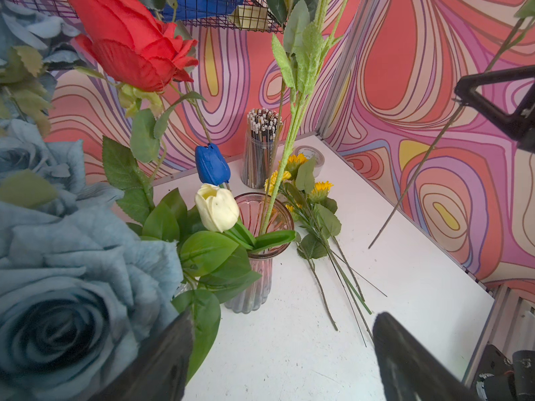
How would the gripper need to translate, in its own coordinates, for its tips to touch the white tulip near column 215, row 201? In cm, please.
The TCP reaches the white tulip near column 215, row 201 after a tool-frame translation of 5.4 centimeters to the left, 0.3 centimeters up and 9.8 centimeters forward.
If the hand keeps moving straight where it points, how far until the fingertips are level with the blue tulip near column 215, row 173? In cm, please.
The remaining forward travel before the fingers are even with the blue tulip near column 215, row 173 is 15.4 centimeters.
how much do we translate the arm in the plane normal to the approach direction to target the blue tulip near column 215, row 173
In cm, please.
To center the blue tulip near column 215, row 173 on the tool axis, the gripper moves 6.9 centimeters to the left and 0.5 centimeters up.
